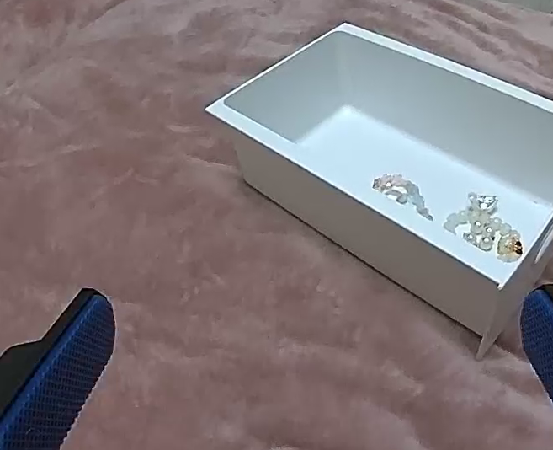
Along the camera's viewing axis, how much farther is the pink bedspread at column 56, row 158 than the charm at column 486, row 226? about 11.9 cm
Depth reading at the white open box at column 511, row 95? about 38.6 cm
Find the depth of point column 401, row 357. about 35.4 cm
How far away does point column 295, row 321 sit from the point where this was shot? about 38.8 cm
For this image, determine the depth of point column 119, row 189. about 50.7 cm
